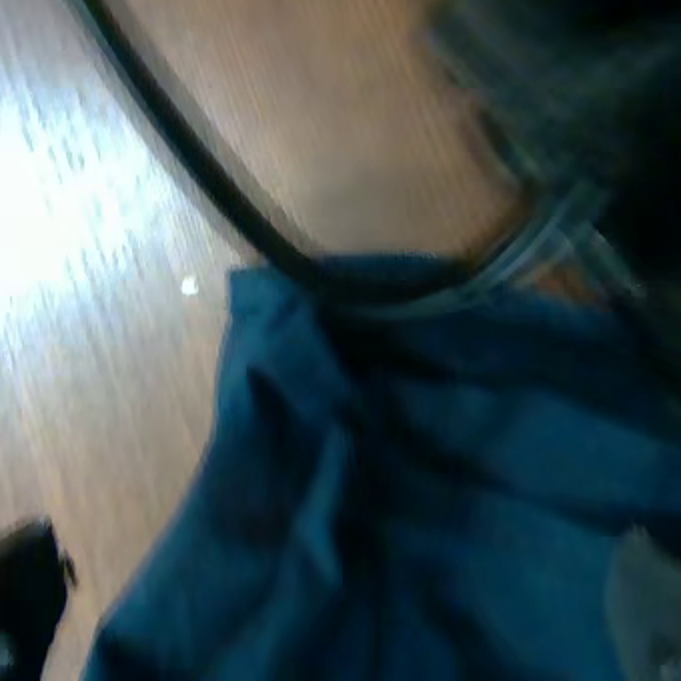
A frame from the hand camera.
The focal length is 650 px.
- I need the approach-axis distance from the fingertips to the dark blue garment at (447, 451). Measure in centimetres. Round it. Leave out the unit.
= 7
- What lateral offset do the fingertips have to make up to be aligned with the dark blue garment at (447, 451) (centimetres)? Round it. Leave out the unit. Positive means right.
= +3
